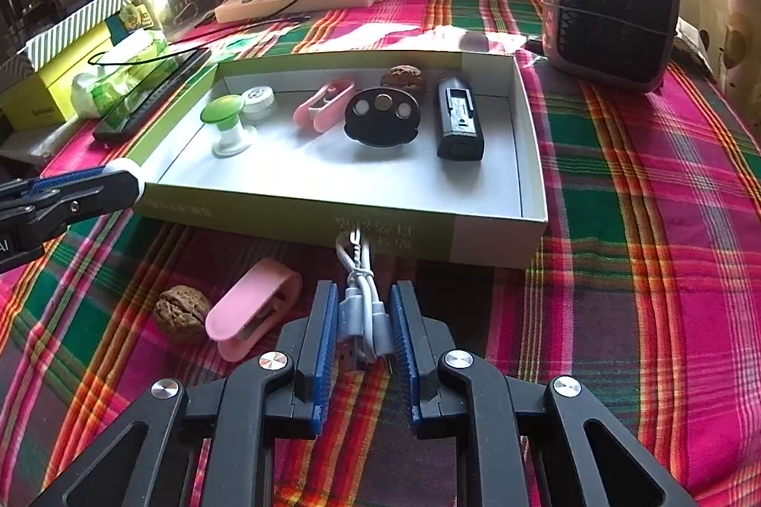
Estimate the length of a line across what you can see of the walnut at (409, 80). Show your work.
Real span ≈ 2.8 cm
Opposite edges: (387, 72), (426, 86)
Apparent span = √((426 − 387)² + (86 − 72)²) = 41 px
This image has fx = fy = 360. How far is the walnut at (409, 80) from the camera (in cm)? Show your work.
Depth = focal length × real span / apparent span = 360 × 2.8 / 41 = 24.6 cm
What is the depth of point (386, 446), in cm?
11.3
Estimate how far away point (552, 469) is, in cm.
4.9
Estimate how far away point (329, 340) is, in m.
0.09
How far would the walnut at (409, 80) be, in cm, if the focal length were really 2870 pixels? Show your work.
Depth = focal length × real span / apparent span = 2870 × 2.8 / 41 = 196.0 cm
